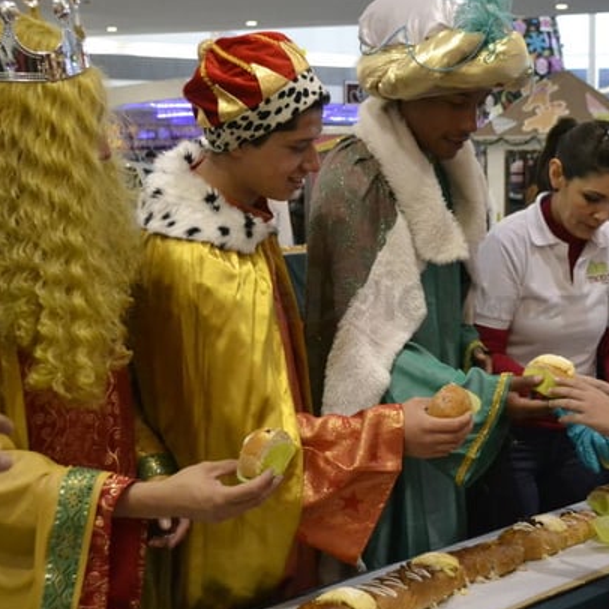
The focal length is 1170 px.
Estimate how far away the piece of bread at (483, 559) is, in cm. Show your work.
Opposite edges: (461, 566), (524, 550)
True size ≈ 12.6 cm
Size in the image = sqrt((524 - 461)^2 + (566 - 550)^2) = 65 px
Distance = focal length * true size / size in the image = 1170 * 12.6 / 65 = 226.8 cm
